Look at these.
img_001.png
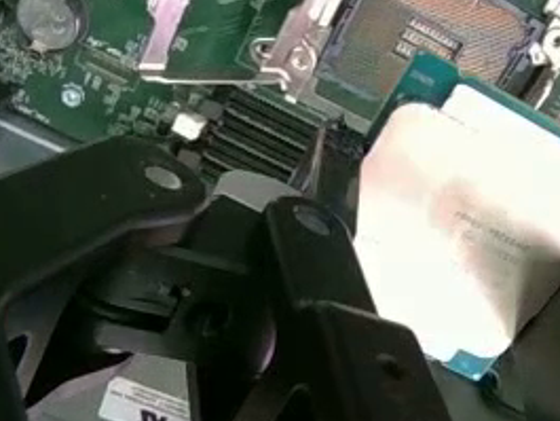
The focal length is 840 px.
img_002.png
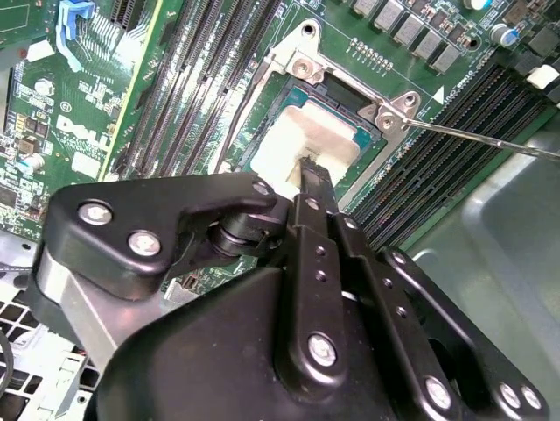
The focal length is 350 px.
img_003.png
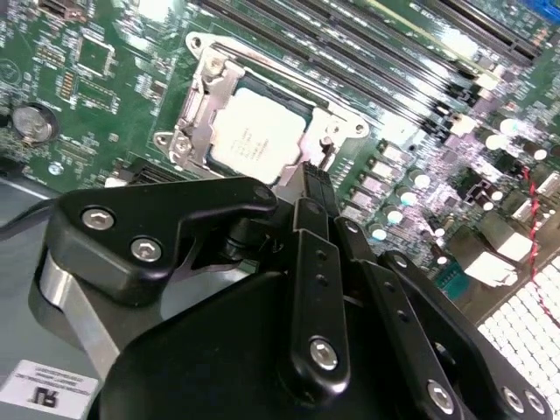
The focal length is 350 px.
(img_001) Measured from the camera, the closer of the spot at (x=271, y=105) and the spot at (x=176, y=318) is the spot at (x=176, y=318).
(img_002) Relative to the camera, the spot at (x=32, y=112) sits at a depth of 168mm.
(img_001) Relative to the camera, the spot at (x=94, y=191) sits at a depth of 100mm.
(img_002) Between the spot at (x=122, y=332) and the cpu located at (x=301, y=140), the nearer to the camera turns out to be the spot at (x=122, y=332).
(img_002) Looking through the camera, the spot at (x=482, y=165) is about 174mm away.
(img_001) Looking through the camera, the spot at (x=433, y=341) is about 158mm away.
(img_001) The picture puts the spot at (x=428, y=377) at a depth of 87mm.
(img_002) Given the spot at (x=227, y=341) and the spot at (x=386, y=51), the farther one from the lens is the spot at (x=386, y=51).
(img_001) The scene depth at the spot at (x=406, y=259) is 149mm.
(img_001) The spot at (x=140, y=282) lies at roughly 106mm from the camera.
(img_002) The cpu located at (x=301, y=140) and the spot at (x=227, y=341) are 115mm apart.
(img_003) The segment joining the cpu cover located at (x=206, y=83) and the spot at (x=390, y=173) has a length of 112mm.
